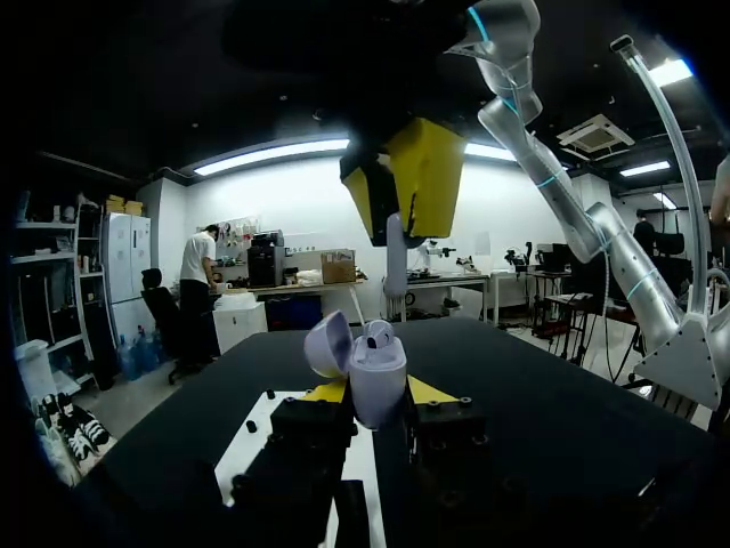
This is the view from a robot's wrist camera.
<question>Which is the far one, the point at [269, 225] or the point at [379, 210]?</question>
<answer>the point at [269, 225]</answer>
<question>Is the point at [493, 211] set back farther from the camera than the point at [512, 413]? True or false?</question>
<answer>true</answer>
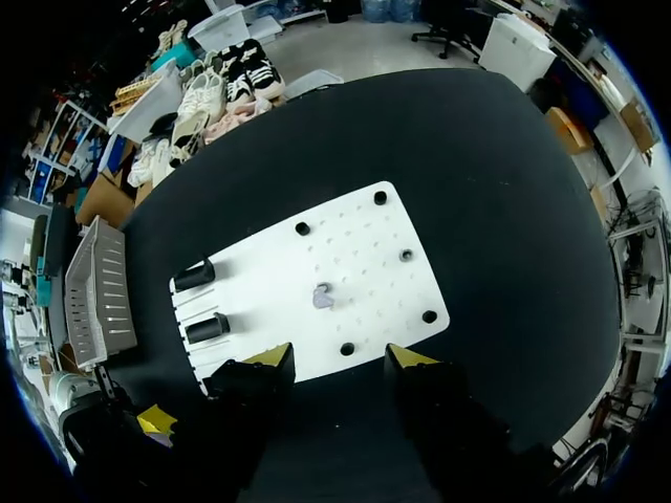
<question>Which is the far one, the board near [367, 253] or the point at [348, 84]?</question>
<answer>the point at [348, 84]</answer>
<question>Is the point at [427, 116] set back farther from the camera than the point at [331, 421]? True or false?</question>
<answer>true</answer>
